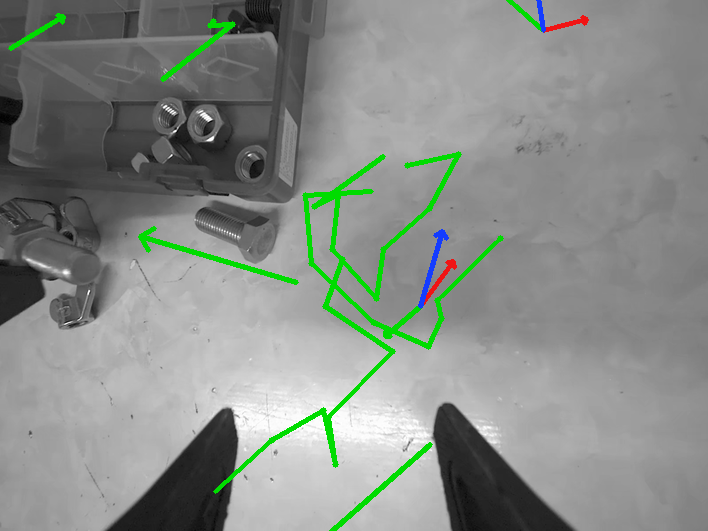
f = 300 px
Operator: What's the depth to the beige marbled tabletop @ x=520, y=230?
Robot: 6.9 inches.
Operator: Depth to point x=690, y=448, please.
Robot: 6.4 inches.
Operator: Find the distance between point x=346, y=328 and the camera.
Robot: 7.3 inches.
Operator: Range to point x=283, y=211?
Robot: 7.6 inches.
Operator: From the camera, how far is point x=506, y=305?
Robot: 6.9 inches.
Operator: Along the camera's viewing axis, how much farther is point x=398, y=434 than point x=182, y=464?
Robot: 4.3 inches.
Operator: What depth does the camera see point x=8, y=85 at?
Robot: 7.6 inches.
